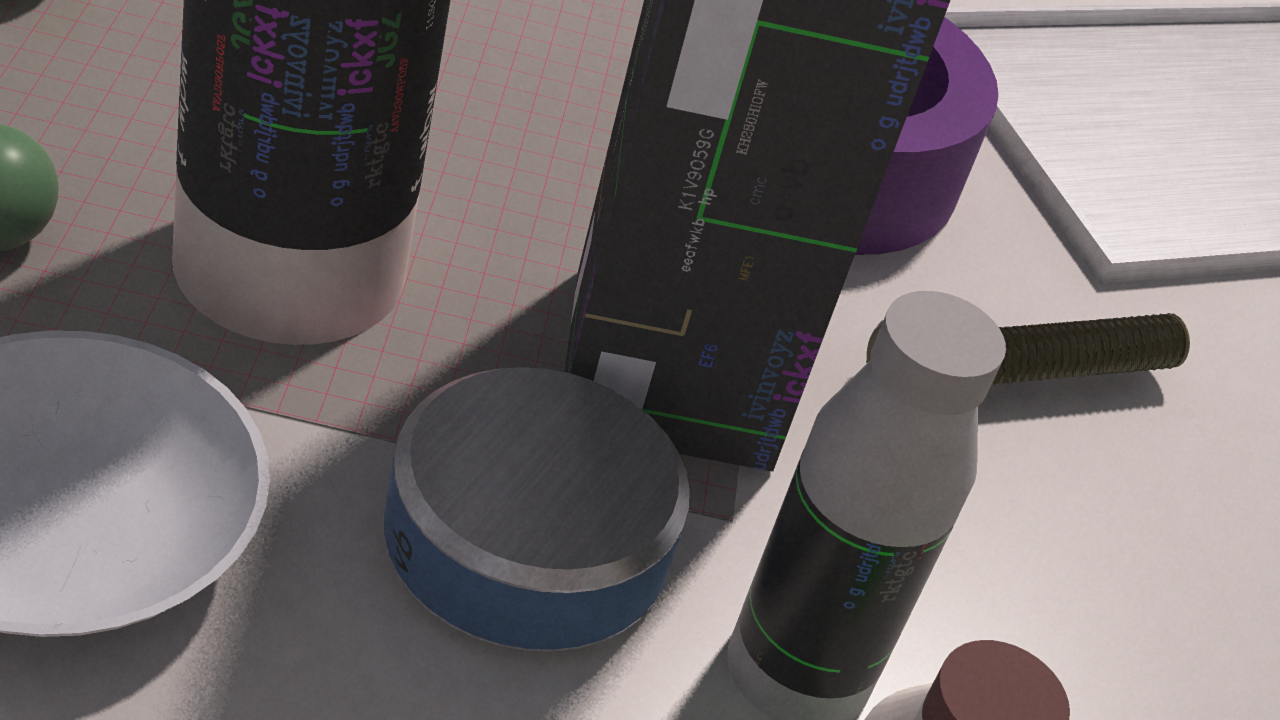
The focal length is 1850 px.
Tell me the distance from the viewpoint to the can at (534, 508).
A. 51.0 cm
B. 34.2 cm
A. 51.0 cm
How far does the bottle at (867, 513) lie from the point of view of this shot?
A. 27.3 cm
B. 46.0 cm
B. 46.0 cm
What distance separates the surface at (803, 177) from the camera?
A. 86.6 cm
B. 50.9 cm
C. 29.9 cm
B. 50.9 cm
